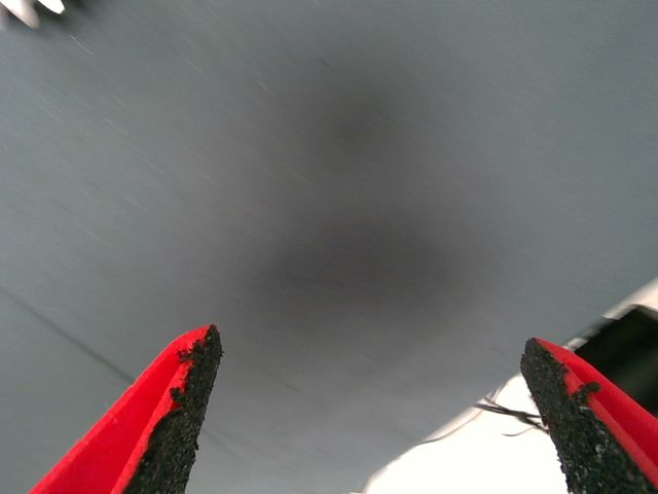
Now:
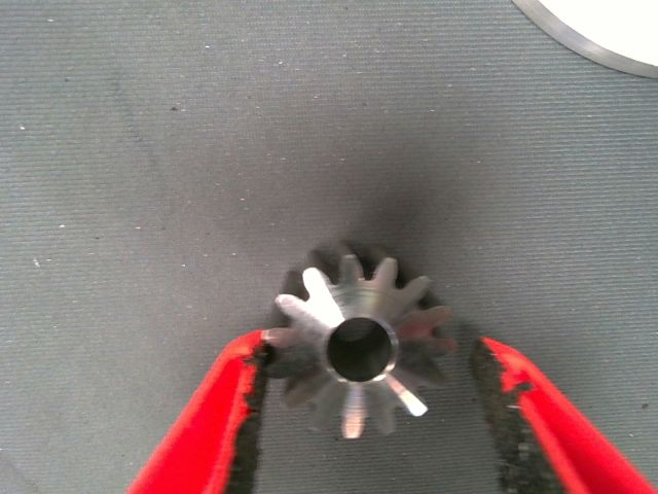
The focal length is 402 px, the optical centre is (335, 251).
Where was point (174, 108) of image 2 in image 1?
out of view
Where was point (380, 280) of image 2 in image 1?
out of view
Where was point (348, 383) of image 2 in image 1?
out of view
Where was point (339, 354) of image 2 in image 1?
moved
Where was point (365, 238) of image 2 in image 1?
out of view
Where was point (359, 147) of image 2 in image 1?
out of view
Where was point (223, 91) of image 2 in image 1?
out of view
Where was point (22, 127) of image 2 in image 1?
out of view
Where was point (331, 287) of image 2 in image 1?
out of view
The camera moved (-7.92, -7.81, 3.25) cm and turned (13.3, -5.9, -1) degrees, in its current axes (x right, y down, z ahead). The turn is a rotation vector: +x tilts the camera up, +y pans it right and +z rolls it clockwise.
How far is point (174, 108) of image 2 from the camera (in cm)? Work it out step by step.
In image 1: out of view, so can't triangulate
Depth by eye ≈ 10.0 cm
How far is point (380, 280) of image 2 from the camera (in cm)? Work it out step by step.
In image 1: out of view, so can't triangulate
Depth by eye ≈ 8.4 cm
